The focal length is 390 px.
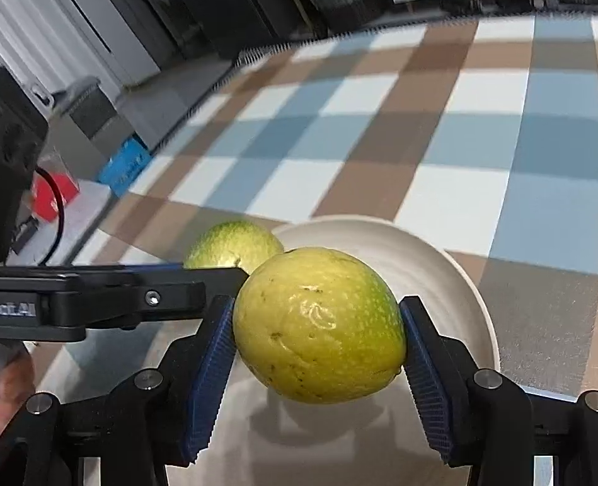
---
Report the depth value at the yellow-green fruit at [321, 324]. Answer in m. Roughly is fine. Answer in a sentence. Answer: The camera sees the yellow-green fruit at [321, 324] at a depth of 0.10m.
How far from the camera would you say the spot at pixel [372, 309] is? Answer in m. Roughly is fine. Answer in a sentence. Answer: The range from the camera to the spot at pixel [372, 309] is 0.10m.
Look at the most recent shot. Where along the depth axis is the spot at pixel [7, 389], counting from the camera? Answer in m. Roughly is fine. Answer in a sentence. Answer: The camera is separated from the spot at pixel [7, 389] by 0.13m.
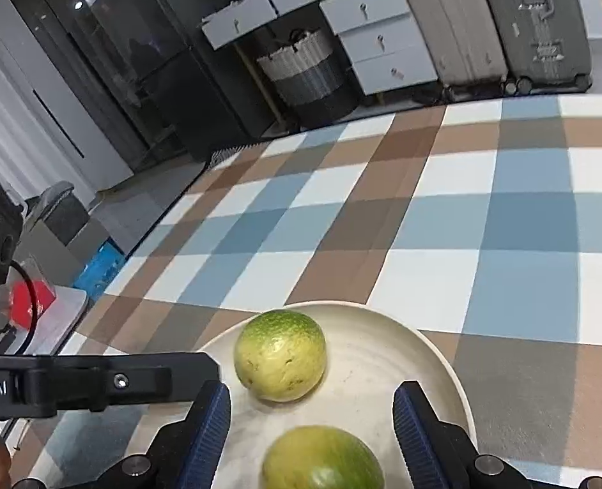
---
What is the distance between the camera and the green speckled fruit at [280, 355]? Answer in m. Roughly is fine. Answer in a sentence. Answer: The green speckled fruit at [280, 355] is at a depth of 0.18m.
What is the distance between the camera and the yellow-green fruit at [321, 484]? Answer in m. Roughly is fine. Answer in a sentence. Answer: From the lens, the yellow-green fruit at [321, 484] is about 0.12m away.
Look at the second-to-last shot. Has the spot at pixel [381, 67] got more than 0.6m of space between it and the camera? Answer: No
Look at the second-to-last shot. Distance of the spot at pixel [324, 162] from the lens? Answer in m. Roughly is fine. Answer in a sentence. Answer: In camera coordinates, the spot at pixel [324, 162] has a depth of 0.31m.
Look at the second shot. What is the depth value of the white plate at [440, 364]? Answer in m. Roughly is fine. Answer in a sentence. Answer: The white plate at [440, 364] lies at roughly 0.16m from the camera.
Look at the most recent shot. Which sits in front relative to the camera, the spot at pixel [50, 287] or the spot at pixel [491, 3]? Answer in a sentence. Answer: In the depth comparison of the spot at pixel [50, 287] and the spot at pixel [491, 3], the closer one is the spot at pixel [50, 287].
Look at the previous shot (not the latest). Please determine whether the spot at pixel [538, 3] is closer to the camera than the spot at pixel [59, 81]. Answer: Yes
